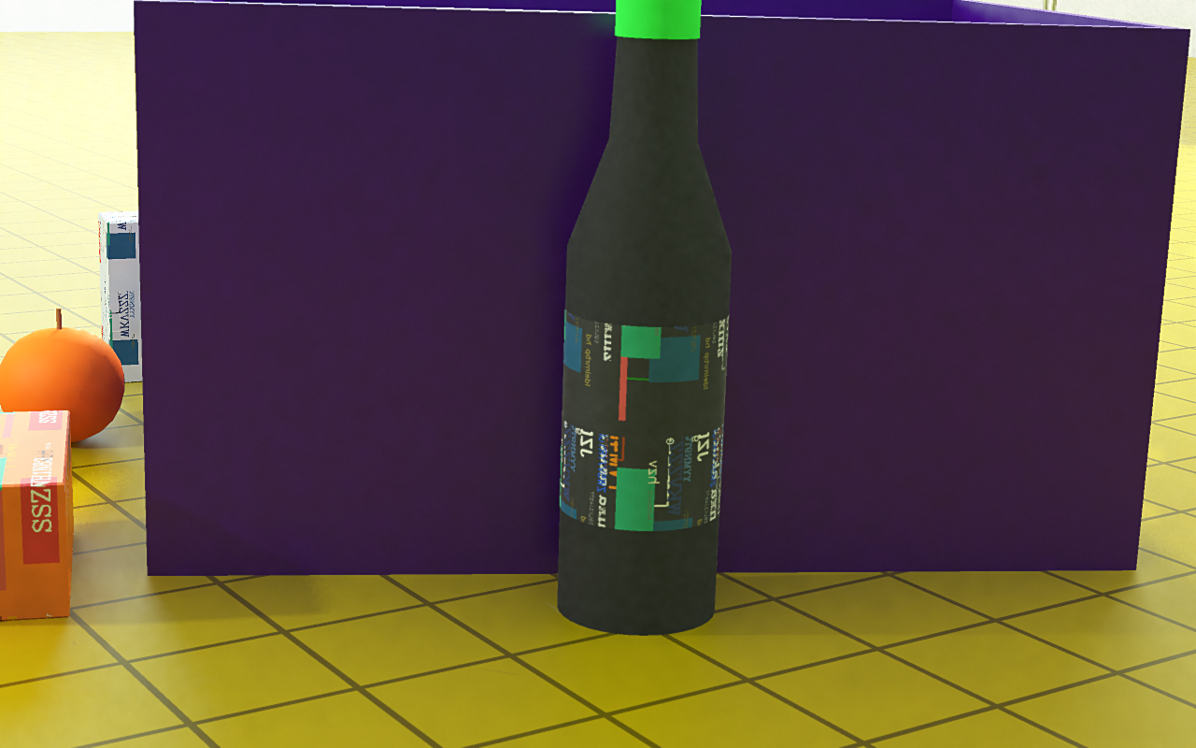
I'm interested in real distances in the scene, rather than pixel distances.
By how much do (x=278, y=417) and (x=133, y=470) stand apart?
0.580ft

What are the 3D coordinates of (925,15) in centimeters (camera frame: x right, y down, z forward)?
(17.5, -19.2, 101.2)

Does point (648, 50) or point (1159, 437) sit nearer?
point (648, 50)

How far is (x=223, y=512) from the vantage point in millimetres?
734

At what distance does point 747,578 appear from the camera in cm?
75.6

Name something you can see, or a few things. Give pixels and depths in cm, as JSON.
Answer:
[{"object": "bottle", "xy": [646, 350], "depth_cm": 66.6}]

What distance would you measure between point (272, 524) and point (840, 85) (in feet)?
0.908

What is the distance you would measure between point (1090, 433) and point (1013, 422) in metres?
0.033

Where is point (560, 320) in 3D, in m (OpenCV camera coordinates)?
(-0.015, -0.021, 0.730)

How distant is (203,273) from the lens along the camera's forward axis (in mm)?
711

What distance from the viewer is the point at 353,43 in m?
0.698

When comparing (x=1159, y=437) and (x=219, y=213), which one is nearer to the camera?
(x=219, y=213)

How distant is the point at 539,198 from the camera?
718 millimetres

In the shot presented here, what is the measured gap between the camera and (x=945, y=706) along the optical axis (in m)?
0.636

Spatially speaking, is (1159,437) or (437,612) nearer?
(437,612)

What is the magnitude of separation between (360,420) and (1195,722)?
323mm

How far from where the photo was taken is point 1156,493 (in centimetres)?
89.2

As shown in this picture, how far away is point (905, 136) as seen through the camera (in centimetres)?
72.8
